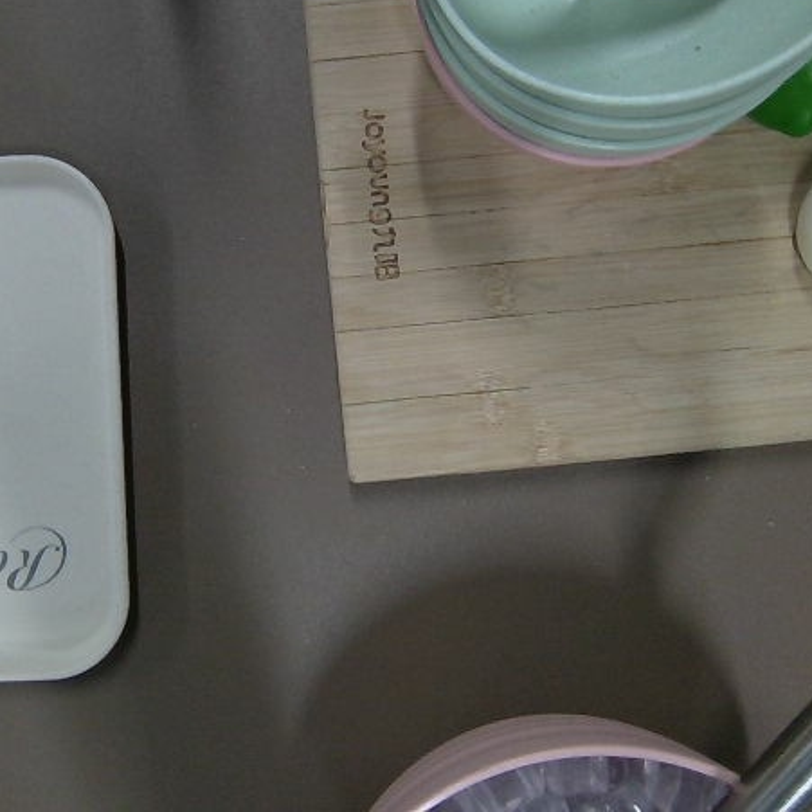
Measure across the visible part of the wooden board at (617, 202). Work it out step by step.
Actual span ~ 20.2 cm
Edge pixels: (327, 228), (809, 186)
Apparent span = sqrt((809 - 327)**2 + (228 - 186)**2) = 484 px
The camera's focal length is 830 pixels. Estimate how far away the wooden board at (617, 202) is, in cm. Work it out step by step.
Depth = focal length * actual span / apparent span = 830 * 20.2 / 484 = 34.6 cm
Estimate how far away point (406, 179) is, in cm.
34.6
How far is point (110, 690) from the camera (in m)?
0.368
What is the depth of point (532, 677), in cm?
36.9
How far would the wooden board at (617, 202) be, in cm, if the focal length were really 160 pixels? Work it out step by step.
Depth = focal length * actual span / apparent span = 160 * 20.2 / 484 = 6.7 cm
